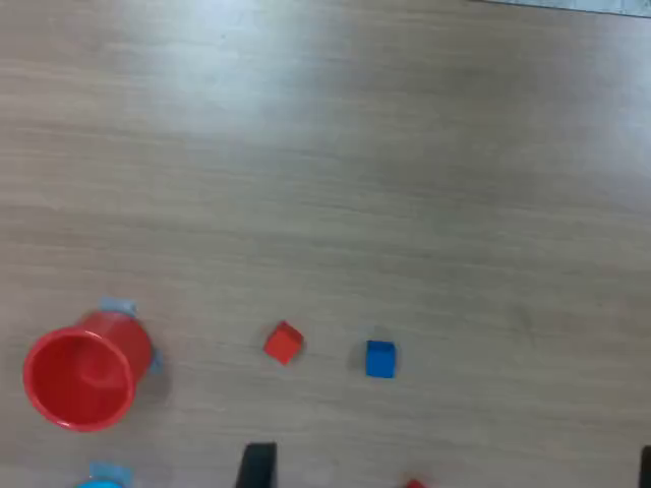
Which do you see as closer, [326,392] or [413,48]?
[413,48]

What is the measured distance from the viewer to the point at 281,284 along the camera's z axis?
0.577 m

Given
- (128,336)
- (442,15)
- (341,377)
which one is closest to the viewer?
(442,15)

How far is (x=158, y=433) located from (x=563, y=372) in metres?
0.394

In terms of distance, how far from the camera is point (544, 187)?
54.6cm

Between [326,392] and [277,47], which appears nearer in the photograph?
[277,47]

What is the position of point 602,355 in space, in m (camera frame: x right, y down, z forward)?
(0.257, 0.101, 0.580)

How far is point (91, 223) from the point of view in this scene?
22.51 inches

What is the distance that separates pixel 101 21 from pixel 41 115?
0.322 ft

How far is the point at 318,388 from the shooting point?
0.600 metres

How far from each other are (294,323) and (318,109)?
19.9cm

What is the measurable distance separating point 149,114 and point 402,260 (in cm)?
26.0

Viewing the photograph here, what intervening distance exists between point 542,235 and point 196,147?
1.039ft

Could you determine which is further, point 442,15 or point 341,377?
point 341,377

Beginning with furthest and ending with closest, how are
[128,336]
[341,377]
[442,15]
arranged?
[341,377]
[128,336]
[442,15]

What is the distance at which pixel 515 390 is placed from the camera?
0.592 m

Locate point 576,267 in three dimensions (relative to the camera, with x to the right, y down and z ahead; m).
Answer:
(0.226, 0.020, 0.562)

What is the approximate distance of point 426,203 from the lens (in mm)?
554

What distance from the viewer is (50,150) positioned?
1.832 ft

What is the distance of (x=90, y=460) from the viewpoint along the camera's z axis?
62.8 centimetres

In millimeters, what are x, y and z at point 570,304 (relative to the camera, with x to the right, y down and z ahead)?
(223, 53, 570)

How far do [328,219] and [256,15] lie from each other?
7.19 inches

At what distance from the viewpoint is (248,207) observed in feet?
1.844
